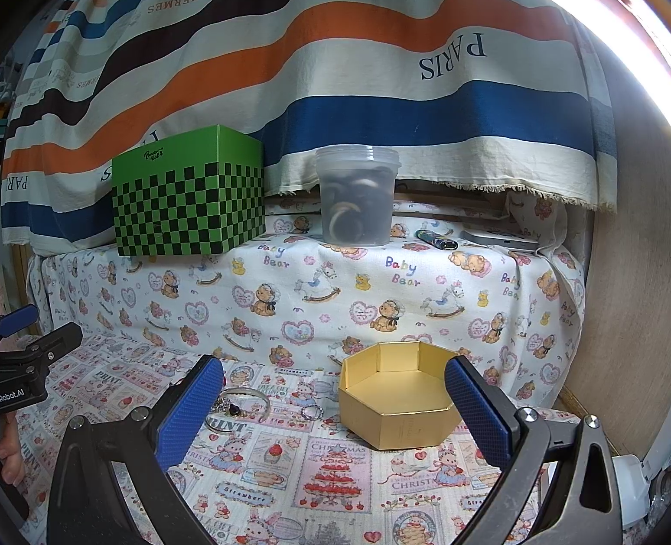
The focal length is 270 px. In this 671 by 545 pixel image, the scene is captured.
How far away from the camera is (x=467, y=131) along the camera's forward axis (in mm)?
227

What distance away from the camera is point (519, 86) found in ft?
0.547

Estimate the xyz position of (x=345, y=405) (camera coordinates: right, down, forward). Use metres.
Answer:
(0.008, 0.109, 0.199)

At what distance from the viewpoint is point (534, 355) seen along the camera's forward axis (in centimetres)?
26.1

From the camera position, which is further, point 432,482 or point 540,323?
point 540,323

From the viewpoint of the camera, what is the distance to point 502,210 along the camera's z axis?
0.346 metres

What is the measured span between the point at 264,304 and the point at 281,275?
0.039m

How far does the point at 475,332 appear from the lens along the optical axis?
25.7 cm

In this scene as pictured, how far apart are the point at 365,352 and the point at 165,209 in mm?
264

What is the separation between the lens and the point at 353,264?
0.256m

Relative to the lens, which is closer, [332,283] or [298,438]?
[298,438]

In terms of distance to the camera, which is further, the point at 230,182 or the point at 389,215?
the point at 389,215

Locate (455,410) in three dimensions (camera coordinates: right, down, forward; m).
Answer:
(0.095, 0.108, 0.173)

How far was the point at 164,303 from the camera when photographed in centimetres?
29.3

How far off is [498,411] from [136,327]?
42.9 centimetres

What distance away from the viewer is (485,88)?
0.614 ft

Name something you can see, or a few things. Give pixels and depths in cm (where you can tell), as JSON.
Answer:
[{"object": "lighter", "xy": [437, 240], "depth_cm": 27.2}, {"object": "gold hexagonal box", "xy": [395, 404], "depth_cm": 22.6}, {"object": "small silver ring", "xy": [312, 411]}, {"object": "green checkered box", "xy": [190, 194], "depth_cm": 23.0}, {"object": "wooden wall", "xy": [630, 291]}, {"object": "clear lidded tub", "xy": [356, 196]}]

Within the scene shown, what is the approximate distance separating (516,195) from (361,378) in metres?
0.327
